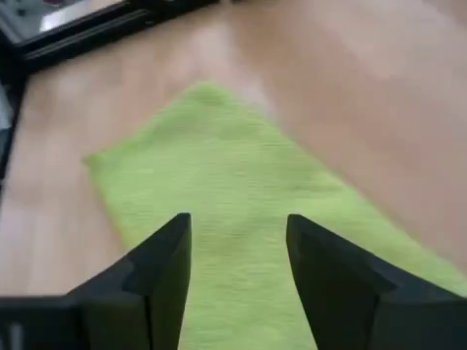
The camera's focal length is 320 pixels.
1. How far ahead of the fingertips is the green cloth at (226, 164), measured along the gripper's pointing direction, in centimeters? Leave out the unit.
16.2
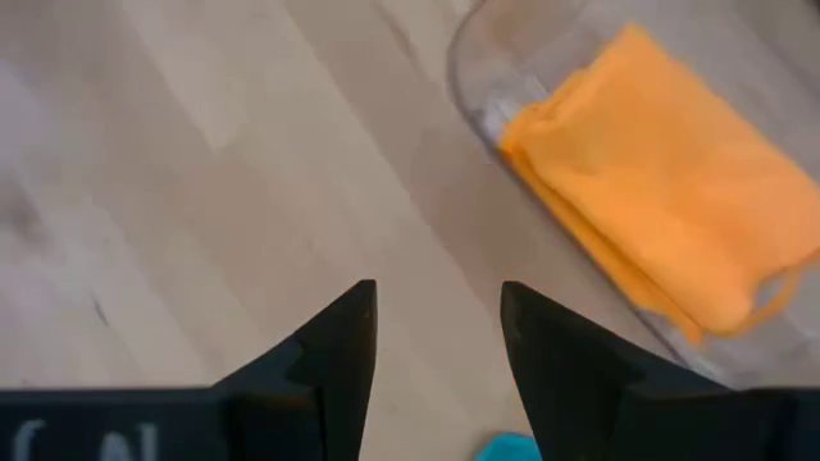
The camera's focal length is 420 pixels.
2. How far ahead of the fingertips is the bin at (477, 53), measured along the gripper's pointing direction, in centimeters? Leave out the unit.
17.6
